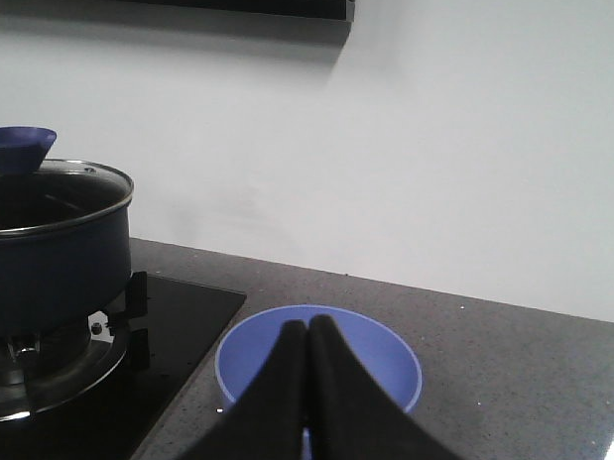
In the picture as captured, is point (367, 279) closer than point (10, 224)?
No

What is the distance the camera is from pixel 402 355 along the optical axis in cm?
39.3

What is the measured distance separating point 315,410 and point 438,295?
1.761ft

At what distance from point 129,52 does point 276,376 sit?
61.2cm

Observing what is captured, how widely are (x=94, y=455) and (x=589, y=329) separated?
51.3 cm

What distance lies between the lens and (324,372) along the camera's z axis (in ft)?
0.285

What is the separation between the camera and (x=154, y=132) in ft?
2.080

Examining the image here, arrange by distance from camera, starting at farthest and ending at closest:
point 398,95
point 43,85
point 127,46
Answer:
point 43,85 → point 127,46 → point 398,95

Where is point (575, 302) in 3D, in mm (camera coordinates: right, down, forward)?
(323, 88, 589)

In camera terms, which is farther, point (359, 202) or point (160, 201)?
point (160, 201)

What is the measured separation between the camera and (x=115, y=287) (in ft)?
1.354

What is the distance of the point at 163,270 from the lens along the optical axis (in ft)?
2.013

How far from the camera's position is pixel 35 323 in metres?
0.359

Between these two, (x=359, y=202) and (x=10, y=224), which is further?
(x=359, y=202)

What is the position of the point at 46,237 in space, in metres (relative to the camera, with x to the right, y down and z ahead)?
(-0.182, 0.005, 0.343)

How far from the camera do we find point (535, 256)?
0.579 metres

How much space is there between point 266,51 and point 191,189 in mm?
207

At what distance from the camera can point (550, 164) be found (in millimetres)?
538

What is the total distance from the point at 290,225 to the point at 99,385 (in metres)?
0.304

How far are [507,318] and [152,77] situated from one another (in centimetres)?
51.8

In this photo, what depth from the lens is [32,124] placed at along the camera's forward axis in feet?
2.208

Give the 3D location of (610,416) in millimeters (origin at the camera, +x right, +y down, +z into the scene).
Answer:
(264, 162, 426)

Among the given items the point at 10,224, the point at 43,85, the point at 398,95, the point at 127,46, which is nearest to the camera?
the point at 10,224
